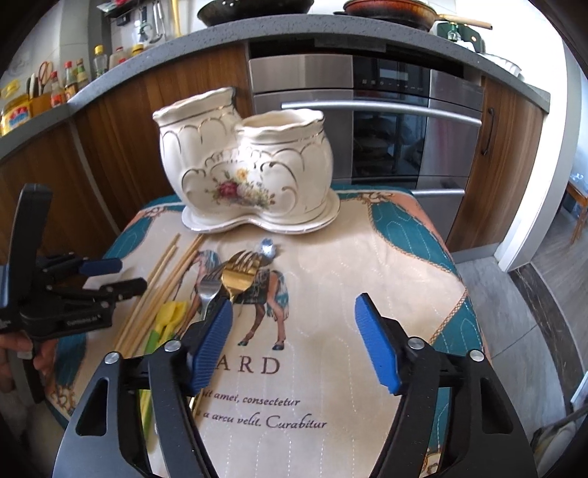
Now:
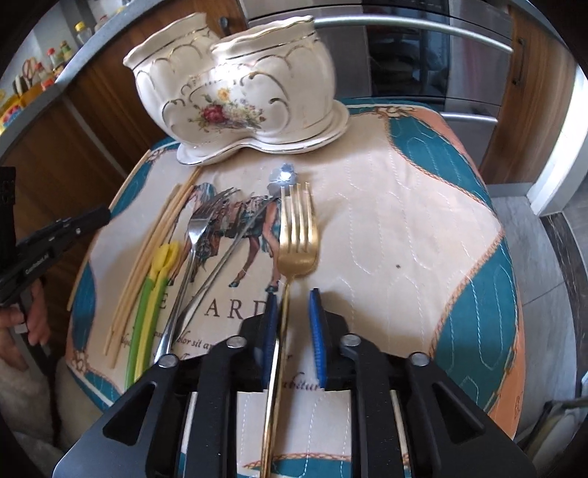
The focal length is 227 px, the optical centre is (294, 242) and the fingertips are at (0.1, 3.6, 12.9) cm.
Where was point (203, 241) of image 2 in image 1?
[211, 304]
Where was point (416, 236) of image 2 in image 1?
[395, 303]
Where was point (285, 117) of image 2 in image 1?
[292, 203]
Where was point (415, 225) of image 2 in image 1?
[394, 295]
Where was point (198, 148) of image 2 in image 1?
[206, 217]
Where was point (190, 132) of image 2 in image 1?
[203, 202]
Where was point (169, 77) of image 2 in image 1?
[196, 146]
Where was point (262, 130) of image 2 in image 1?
[269, 211]
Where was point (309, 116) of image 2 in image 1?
[310, 203]
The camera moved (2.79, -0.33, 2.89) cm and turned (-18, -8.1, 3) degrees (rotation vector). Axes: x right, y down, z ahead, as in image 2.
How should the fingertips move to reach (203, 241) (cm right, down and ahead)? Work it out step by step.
In image 1: (211, 304)
Lens distortion: small
Without the rotation = (211, 304) rotated by (18, 8.1, -3) degrees = (250, 233)
Parallax in x = 250 - 203 = 47 px
Pixels from centre = 250 - 294 = -44 px
Depth = (focal length × move right - pixels from centre × move ahead) / parallax = (227 × 2.79 - (-44) × 2.89) / 47 = (633.33 - (-127.16)) / 47 = 760.49 / 47 = 16.2 cm
Right of the camera ≈ -6.9 cm
Down from the camera ≈ -0.1 cm
Offset = (right, down, depth) - fingertips = (-6.9, -0.1, 16.2) - (0.1, 3.6, 12.9) = (-7.0, -3.7, 3.3) cm
Between the fingers? no
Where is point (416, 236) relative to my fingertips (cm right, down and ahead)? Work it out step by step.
In image 1: (395, 303)
Lens distortion: large, but it mostly cancels out here
Without the rotation = (395, 303) rotated by (18, 8.1, -3) degrees = (434, 226)
Parallax in x = 434 - 416 = 18 px
Pixels from centre = 434 - 294 = 140 px
Depth = (focal length × move right - pixels from centre × move ahead) / parallax = (227 × 2.79 - 140 × 2.89) / 18 = (633.33 - 404.6) / 18 = 228.73 / 18 = 12.7 cm
Right of the camera ≈ 7.6 cm
Down from the camera ≈ -0.4 cm
Offset = (right, down, depth) - fingertips = (7.6, -0.4, 12.7) - (0.1, 3.6, 12.9) = (7.5, -4.0, -0.2) cm
Between the fingers? no
